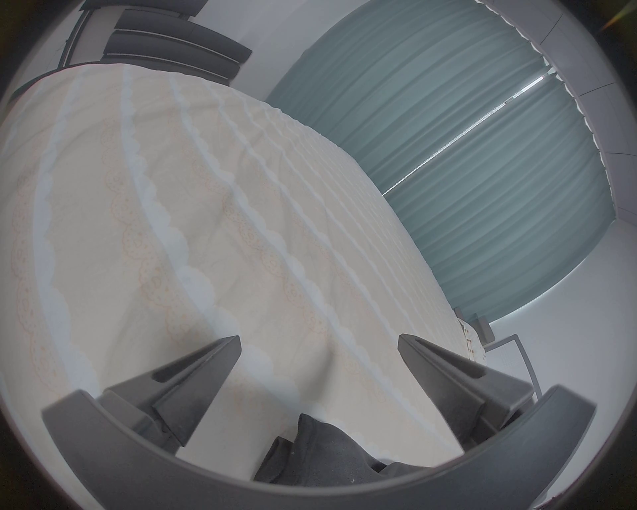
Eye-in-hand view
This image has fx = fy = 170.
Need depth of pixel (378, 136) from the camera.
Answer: 1306 mm
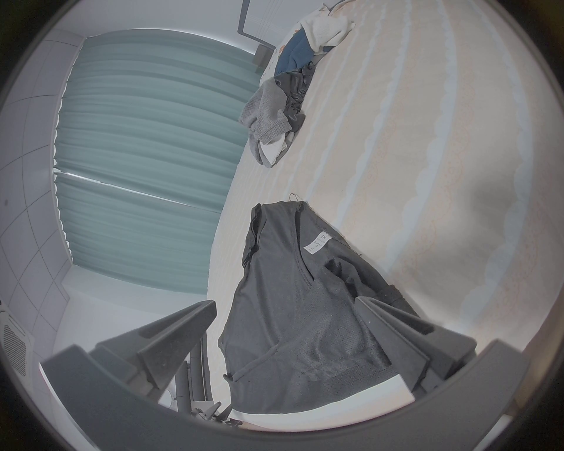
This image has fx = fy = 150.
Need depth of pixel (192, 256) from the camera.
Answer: 2050 mm
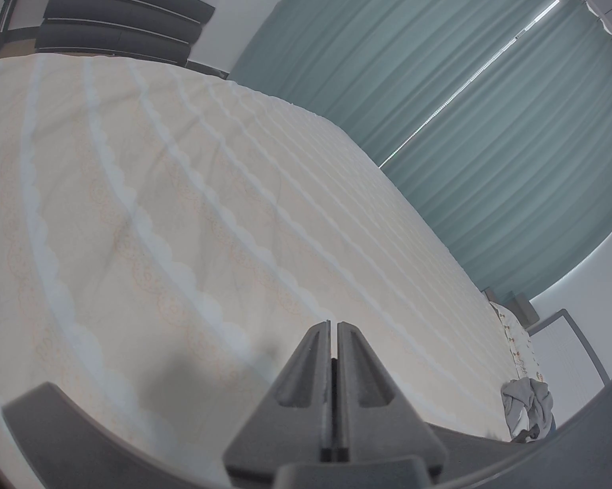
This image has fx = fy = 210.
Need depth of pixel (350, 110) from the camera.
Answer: 1358 mm
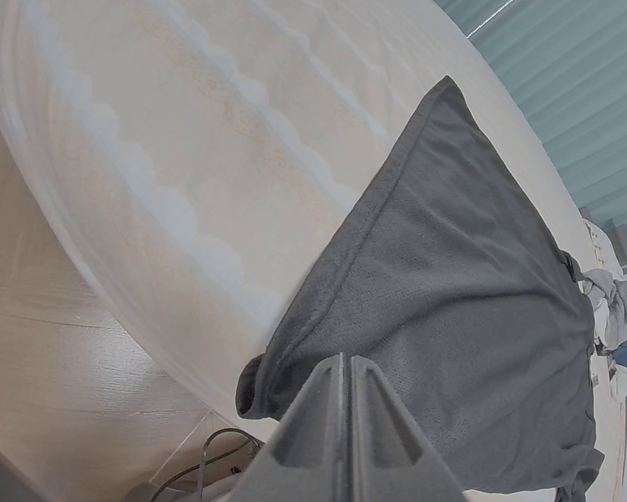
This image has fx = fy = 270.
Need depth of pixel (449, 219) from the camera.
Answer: 181 mm
